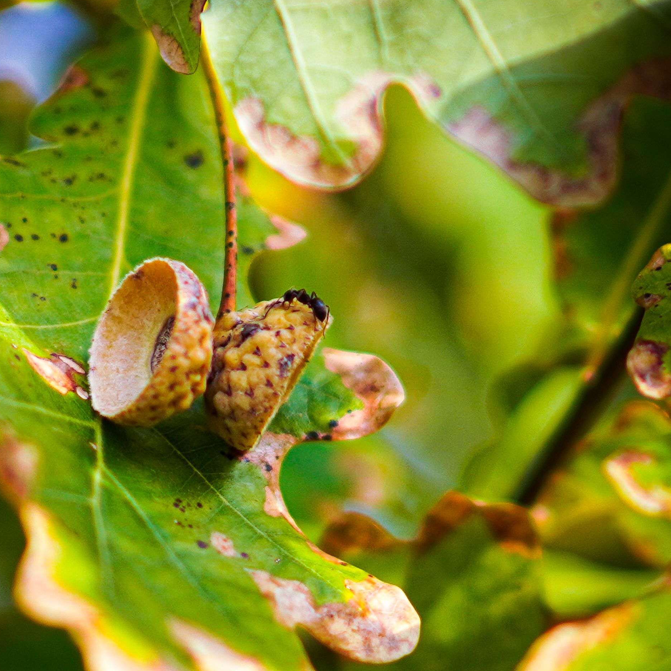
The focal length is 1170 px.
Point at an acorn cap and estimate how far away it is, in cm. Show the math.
Location: (152, 346)
Opposite edges: (128, 422), (175, 262)
Size in pixels = √((175 - 128)² + (422 - 262)²) = 167 px
Real size ≈ 1.5 cm
Depth = focal length × real size / size in pixels = 1170 × 1.5 / 167 = 10.5 cm
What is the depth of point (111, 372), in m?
0.11
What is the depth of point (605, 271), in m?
0.15
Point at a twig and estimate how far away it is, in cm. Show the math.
Location: (229, 184)
Opposite edges: (203, 38), (233, 310)
Size in pixels = √((233 - 203)² + (310 - 38)²) = 274 px
Real size ≈ 2.6 cm
Depth = focal length × real size / size in pixels = 1170 × 2.6 / 274 = 11.1 cm
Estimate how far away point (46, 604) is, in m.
0.08
